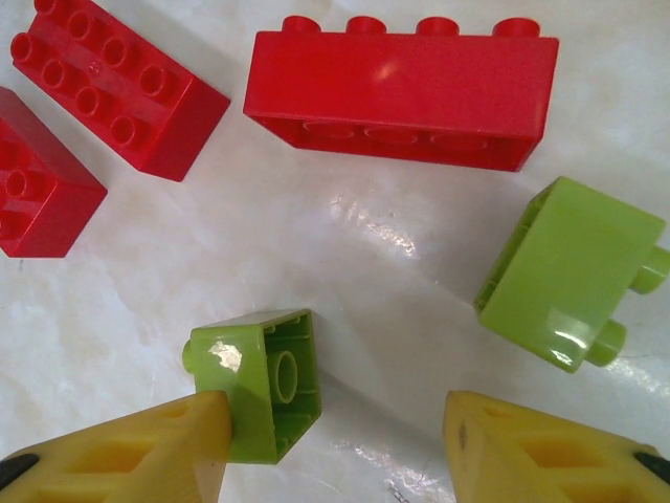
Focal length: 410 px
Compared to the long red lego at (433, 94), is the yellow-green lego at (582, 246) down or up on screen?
down
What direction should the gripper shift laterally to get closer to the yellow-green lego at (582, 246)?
right
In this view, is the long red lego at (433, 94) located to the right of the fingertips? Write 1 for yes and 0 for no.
1
